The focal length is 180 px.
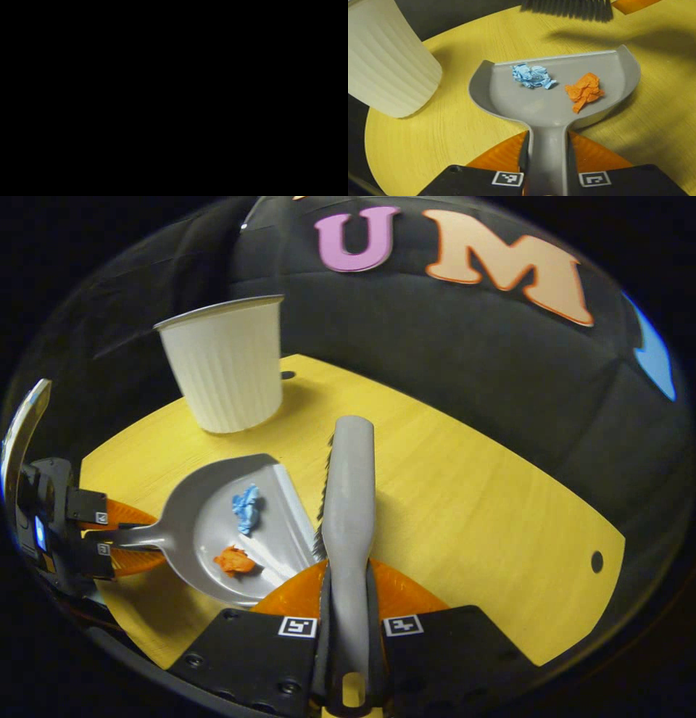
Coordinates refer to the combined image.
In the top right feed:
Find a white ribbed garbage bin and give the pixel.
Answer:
(373, 55)

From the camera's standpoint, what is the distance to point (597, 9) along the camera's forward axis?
16.9 cm

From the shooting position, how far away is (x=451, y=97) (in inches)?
9.92

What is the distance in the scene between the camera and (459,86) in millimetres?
263

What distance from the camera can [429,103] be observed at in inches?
10.36

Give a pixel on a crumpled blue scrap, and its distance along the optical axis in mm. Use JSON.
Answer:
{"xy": [532, 75], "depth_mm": 203}

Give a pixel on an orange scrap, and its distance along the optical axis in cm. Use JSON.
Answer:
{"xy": [584, 89], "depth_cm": 17.1}

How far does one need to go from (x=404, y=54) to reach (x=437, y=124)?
117mm

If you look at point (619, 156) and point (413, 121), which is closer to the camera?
point (619, 156)

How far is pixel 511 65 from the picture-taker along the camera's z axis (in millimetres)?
240

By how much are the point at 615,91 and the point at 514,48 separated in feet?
0.613

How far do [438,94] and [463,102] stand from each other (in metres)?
0.069

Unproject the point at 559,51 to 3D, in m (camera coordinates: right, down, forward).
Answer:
(0.055, -0.079, 0.251)

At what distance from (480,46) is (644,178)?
13.27 inches

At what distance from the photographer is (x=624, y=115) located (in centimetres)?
15.8

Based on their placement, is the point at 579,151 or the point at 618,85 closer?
the point at 579,151

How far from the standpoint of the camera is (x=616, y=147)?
0.141 meters

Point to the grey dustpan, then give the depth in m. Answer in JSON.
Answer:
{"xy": [552, 96], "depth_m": 0.190}

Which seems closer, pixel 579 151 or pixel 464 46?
pixel 579 151

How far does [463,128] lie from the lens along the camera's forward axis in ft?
0.681

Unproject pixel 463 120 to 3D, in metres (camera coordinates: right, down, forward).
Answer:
(-0.076, 0.034, 0.217)
